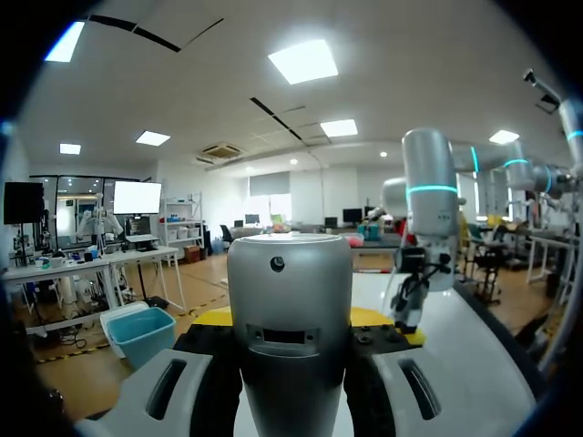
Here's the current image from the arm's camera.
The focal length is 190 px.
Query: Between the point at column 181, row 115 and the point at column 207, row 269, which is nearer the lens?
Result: The point at column 181, row 115.
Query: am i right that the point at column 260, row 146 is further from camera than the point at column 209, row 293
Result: Yes.
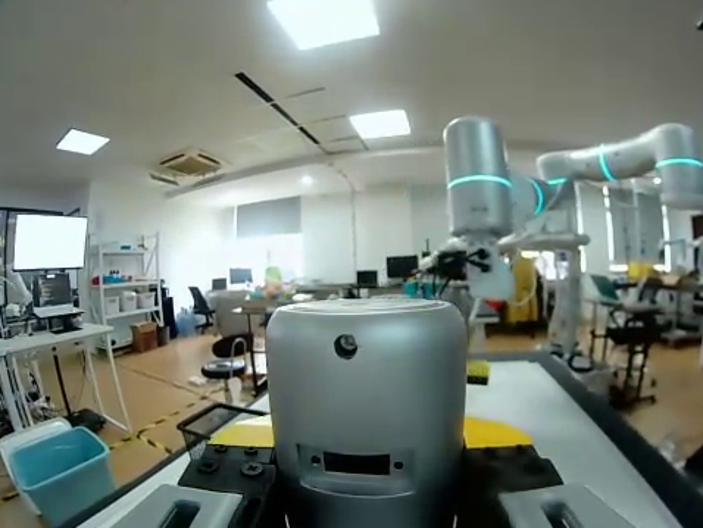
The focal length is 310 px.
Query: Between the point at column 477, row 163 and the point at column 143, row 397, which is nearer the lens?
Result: The point at column 477, row 163.
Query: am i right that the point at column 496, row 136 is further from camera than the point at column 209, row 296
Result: No.
